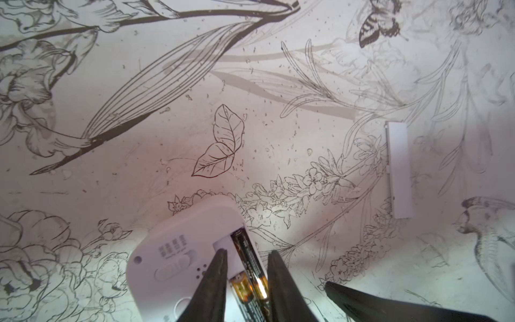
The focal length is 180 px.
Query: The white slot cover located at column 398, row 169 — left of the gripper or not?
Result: no
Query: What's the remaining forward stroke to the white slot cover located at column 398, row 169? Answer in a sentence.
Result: Ignoring sideways offset, the white slot cover located at column 398, row 169 is ahead of the fingertips along the gripper's axis by 10.5cm.
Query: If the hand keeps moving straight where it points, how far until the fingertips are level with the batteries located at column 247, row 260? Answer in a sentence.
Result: Moving straight along its axis, the tool tip reaches the level of the batteries located at column 247, row 260 after 1.5cm.
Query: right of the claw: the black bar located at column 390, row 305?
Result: yes
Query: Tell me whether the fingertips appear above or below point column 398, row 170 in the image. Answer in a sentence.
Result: The fingertips appear below point column 398, row 170 in the image.
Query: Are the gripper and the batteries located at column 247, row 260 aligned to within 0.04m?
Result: yes
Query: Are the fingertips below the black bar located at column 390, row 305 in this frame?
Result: No.
